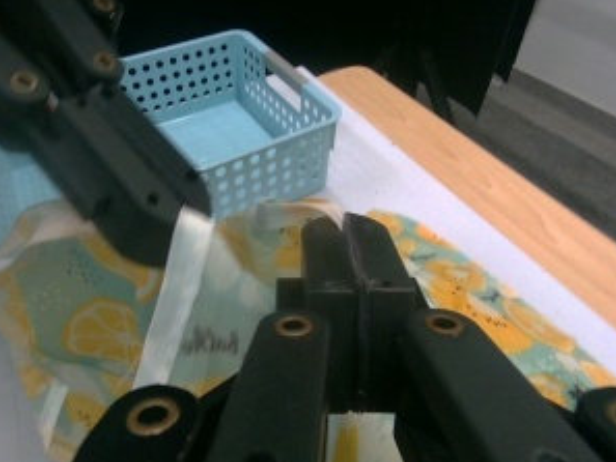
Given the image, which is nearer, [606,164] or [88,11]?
[88,11]

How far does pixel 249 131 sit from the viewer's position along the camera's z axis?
501 millimetres

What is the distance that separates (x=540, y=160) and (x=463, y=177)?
1.161 meters

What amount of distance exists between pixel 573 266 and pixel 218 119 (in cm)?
39.0

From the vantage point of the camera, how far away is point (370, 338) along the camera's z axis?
0.255ft

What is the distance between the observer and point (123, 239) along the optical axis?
104 millimetres

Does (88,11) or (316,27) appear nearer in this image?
(88,11)

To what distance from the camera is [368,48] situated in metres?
1.420

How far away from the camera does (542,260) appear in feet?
1.305

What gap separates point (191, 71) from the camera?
1.629ft

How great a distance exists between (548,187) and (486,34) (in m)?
0.496

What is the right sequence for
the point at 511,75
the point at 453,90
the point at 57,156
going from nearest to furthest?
the point at 57,156
the point at 453,90
the point at 511,75

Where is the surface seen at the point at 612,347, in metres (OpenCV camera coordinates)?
(0.209, 0.080, 0.312)

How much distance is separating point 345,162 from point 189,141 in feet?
0.563

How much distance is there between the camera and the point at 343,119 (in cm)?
51.7

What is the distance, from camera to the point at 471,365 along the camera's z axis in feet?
0.199

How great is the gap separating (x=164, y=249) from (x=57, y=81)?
58mm

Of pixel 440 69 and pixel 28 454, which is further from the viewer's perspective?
pixel 440 69

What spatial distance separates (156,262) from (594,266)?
0.410m

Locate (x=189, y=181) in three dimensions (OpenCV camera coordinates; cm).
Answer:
(-2.8, -1.2, 10.7)

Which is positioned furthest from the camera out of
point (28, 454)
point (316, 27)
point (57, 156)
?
point (316, 27)

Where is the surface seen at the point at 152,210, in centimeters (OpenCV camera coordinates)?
(-3.3, -0.4, 9.5)

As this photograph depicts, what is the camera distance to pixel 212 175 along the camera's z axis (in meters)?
0.345
